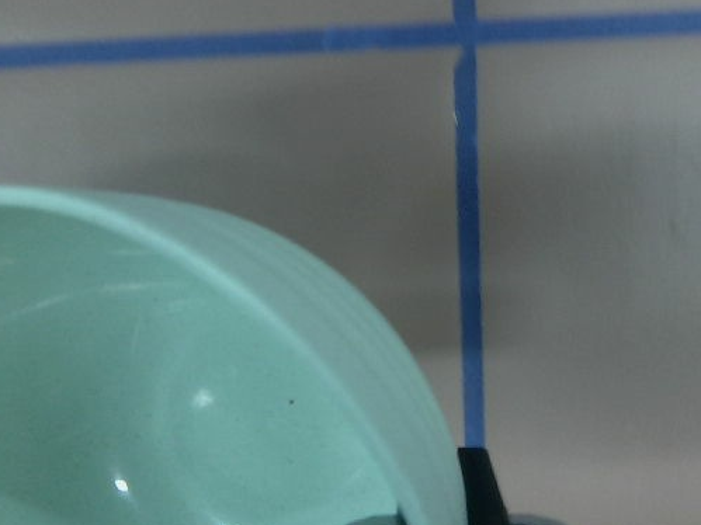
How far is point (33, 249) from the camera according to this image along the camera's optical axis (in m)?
0.174

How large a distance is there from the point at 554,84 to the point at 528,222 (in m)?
0.061

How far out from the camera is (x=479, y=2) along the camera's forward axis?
0.276 m

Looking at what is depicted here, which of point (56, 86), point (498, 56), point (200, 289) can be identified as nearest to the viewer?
point (200, 289)

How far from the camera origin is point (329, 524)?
20.6 centimetres

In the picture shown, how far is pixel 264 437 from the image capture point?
0.208m

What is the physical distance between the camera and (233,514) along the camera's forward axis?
212 millimetres

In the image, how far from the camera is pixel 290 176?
0.298 meters

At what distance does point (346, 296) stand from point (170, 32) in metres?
0.192

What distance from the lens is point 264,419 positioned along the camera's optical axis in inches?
8.13

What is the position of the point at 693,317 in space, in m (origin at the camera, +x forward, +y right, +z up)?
(0.290, 0.157, -0.026)

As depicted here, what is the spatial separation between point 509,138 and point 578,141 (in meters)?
0.030

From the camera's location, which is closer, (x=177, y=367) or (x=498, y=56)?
(x=177, y=367)

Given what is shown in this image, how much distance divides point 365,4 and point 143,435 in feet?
0.638

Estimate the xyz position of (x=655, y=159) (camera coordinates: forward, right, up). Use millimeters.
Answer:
(279, 134, 46)

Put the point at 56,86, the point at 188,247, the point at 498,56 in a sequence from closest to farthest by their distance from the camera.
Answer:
1. the point at 188,247
2. the point at 498,56
3. the point at 56,86

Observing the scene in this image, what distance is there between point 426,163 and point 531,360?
104mm

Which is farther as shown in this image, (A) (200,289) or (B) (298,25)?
(B) (298,25)

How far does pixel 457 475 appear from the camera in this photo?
0.138 meters

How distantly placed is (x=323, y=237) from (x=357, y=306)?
14.8 centimetres

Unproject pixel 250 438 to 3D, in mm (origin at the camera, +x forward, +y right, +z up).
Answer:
(209, -31, -56)

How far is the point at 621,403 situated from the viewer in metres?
0.301

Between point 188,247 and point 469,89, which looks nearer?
point 188,247
